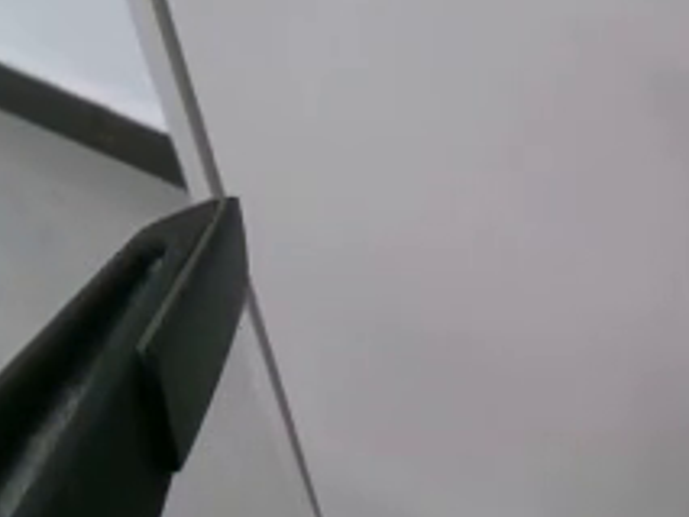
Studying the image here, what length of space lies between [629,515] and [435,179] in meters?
0.197

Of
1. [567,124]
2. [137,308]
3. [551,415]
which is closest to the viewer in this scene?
[137,308]

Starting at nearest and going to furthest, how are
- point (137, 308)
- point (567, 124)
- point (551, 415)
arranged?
point (137, 308), point (567, 124), point (551, 415)

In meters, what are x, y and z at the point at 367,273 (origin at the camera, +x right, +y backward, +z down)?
(0.010, -0.377, 0.005)

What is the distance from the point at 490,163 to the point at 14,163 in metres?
0.856

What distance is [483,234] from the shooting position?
32.2 cm

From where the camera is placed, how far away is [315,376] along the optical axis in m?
0.473

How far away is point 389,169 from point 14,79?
0.801 metres

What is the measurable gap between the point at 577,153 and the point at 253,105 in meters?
0.106

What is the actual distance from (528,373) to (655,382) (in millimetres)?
52

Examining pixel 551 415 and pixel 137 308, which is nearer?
pixel 137 308

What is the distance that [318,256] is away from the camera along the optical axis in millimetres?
385

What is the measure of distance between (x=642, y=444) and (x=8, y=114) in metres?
0.870

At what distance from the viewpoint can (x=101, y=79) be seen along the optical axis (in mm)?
977

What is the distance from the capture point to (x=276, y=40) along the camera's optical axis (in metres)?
0.300

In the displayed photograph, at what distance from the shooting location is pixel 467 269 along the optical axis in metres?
0.342

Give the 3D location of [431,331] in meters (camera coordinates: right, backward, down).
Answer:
(0.033, -0.387, 0.027)

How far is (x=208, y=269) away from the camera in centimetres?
11.8

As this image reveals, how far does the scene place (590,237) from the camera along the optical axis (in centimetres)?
29.7

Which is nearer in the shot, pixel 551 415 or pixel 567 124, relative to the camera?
pixel 567 124

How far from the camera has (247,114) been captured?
0.336 meters

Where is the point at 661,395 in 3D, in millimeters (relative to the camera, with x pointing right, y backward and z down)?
(107, -341, 46)
